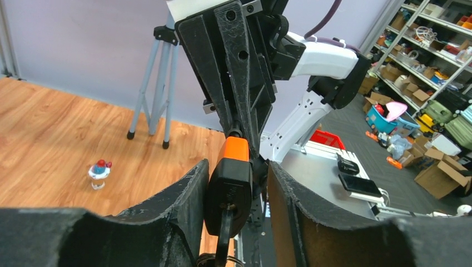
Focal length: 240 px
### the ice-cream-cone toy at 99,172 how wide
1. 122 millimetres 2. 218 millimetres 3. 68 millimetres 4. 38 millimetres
4. 38 millimetres

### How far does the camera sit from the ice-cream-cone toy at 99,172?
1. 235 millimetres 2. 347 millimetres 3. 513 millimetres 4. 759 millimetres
3. 513 millimetres

